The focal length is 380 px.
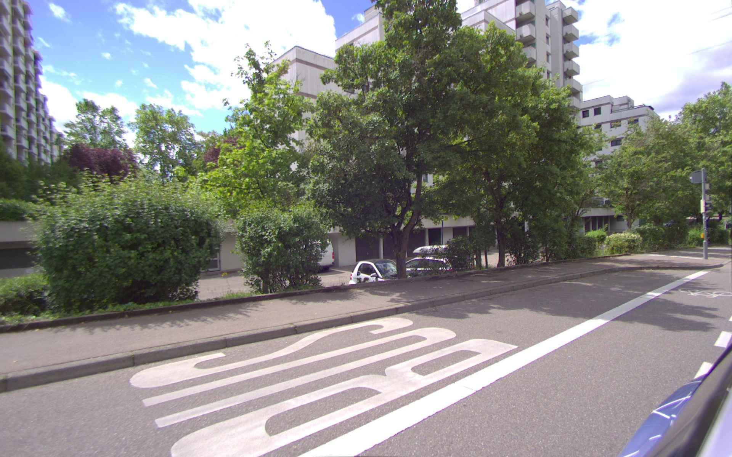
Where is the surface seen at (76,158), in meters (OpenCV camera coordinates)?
(-33.07, -7.31, 44.04)

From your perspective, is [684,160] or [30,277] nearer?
[30,277]

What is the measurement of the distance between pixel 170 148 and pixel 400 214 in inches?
2971

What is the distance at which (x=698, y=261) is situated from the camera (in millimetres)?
15168

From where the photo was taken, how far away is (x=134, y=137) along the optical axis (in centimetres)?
6748

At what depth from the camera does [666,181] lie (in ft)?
69.1

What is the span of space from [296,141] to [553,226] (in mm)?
10810

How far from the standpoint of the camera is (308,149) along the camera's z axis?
9.82 metres

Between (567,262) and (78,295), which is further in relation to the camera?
(567,262)

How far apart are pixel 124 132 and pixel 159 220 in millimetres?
75067

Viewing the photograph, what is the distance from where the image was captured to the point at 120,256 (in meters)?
5.86

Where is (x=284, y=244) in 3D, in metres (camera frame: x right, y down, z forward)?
(-1.61, 0.40, 7.93)

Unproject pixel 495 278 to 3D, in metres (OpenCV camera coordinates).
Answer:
(3.55, 1.39, 10.00)

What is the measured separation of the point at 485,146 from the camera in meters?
10.8

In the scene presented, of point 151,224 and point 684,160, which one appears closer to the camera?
point 151,224

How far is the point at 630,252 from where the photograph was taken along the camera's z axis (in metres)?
19.5

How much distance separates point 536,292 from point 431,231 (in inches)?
1016

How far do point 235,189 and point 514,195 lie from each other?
10.8 meters

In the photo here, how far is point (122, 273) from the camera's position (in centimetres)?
592

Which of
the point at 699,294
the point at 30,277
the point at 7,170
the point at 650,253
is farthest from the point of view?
the point at 7,170

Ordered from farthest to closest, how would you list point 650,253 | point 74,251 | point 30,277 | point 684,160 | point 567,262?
point 684,160
point 650,253
point 567,262
point 30,277
point 74,251

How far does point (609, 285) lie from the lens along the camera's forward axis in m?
9.66

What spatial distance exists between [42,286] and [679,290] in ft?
42.8
